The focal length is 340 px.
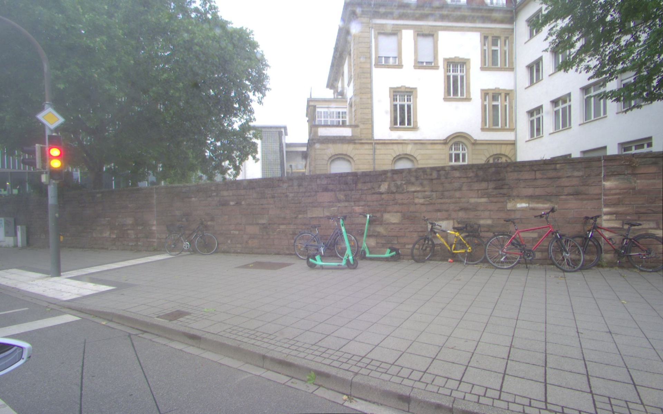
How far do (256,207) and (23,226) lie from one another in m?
13.0

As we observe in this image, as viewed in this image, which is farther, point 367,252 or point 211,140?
point 211,140

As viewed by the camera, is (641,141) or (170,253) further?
(641,141)

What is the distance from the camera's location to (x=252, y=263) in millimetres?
8805

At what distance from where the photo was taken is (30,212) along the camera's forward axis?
52.2ft

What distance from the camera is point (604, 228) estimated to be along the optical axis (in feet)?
22.1

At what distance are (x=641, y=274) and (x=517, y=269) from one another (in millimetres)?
2066

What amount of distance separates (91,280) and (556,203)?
411 inches

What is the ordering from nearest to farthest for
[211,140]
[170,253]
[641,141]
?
[170,253] < [641,141] < [211,140]

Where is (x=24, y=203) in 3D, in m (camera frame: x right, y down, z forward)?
(-14.60, -0.44, 16.08)

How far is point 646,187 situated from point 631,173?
383 mm

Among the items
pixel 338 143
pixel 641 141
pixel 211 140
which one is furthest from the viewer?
pixel 338 143

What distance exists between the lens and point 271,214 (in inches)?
402

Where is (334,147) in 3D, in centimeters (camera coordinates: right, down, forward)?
(15, -447, 2387)

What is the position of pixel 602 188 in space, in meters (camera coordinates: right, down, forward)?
(5.60, -0.50, 7.04)

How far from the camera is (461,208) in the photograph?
26.4 feet

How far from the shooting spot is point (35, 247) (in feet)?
47.7

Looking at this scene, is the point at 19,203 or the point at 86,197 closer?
the point at 86,197

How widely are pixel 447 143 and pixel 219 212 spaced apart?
18776 mm

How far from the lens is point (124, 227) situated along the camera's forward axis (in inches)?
510

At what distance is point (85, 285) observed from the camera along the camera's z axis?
7.24 metres

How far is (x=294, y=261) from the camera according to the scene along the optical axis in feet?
29.2

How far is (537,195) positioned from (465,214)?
153 cm
